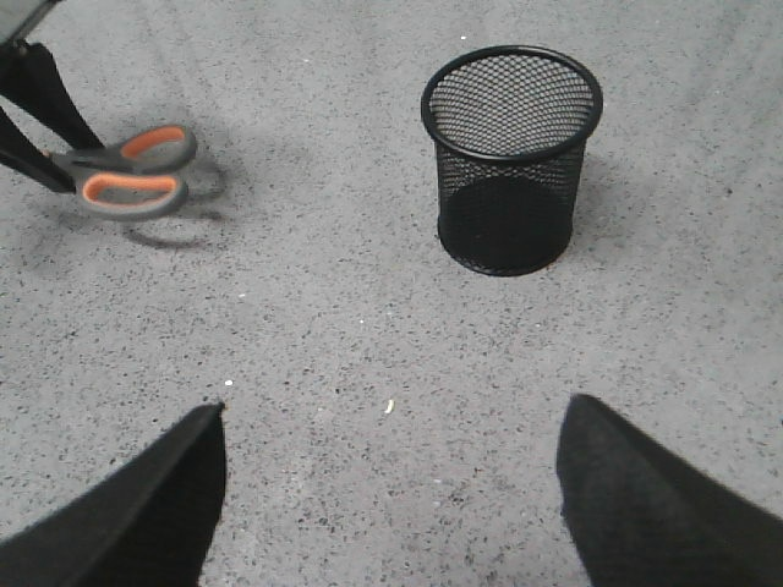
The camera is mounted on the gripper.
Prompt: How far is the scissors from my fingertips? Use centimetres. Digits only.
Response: 33.8

